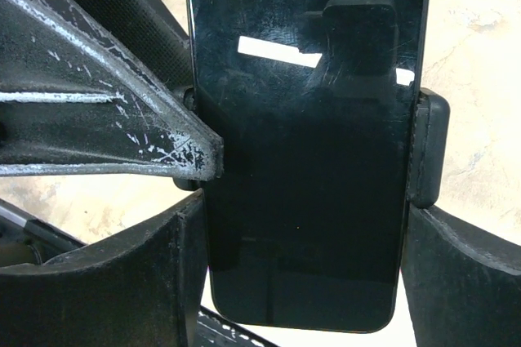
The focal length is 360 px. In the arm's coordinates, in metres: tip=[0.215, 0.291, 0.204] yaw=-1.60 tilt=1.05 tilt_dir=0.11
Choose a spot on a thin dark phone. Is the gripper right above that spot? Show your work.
Thin dark phone: pixel (307, 20)
Going straight down, the gripper lands at: (304, 193)
Offset right in the picture ≈ 0.016 m
Offset up in the picture ≈ 0.047 m
Picture right, in the arm's axes = (cos(yaw), sin(yaw)) = (cos(-1.60), sin(-1.60)) = (-0.029, -1.000)
Picture up, in the arm's axes = (-sin(yaw), cos(yaw)) = (1.000, -0.029)
Move = offset right × picture right + offset up × picture up = 0.016 × (-0.029, -1.000) + 0.047 × (1.000, -0.029) = (0.047, -0.017) m
New position = tip + move = (0.215, 0.291) + (0.047, -0.017) = (0.262, 0.274) m
Distance to move = √(0.047² + (-0.017)²) = 0.050 m
Lined up (within 0.02 m)? 0.050 ≥ 0.02, so no
